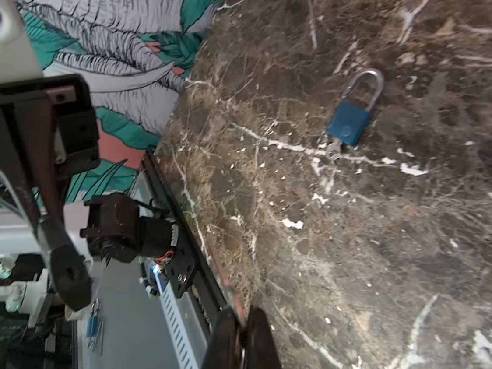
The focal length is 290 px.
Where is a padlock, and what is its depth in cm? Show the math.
Location: (350, 120)
Edges: (338, 105), (369, 120)
Size in pixels = √((369 − 338)² + (120 − 105)²) = 34 px
Physical size ≈ 3.5 cm
Depth = focal length × physical size ÷ size in pixels = 290 × 3.5 ÷ 34 = 29.9 cm
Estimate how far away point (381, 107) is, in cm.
28.6
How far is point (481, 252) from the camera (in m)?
0.200
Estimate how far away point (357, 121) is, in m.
0.288
